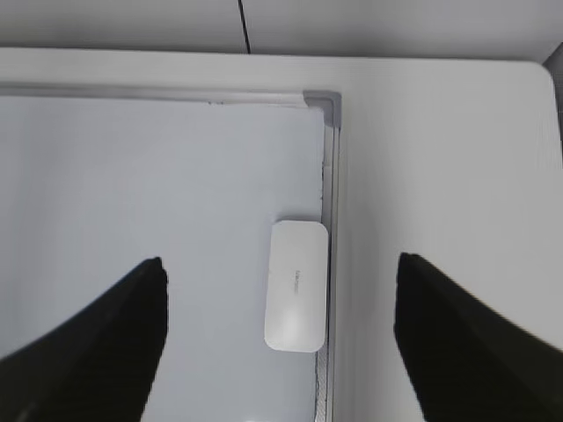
Would you say the eraser at 296,285 lies more than 100 cm from where the camera is? Answer yes or no. No
Has the surface at 364,149 got more than 40 cm of space between it and the camera? Answer yes or no. Yes
The surface at 433,107 or the surface at 361,366: which one is nearer the camera? The surface at 361,366
If you measured straight from the surface at 167,77 to the eraser at 296,285 with a ruler, what would you get? In cm, please. Around 31.0 cm
How much distance lies between the surface at 364,149 and the surface at 506,162, point to point? In cm, please. Around 16.2 cm
What is the true 3D distance from the surface at 361,366 to the surface at 262,97? In cm, please. Around 33.0 cm
Estimate how far from the lens the surface at 506,162 is. In cm, please. Around 50.2 cm
how far between the surface at 109,163 and the surface at 433,107
In cm, please. Around 39.9 cm
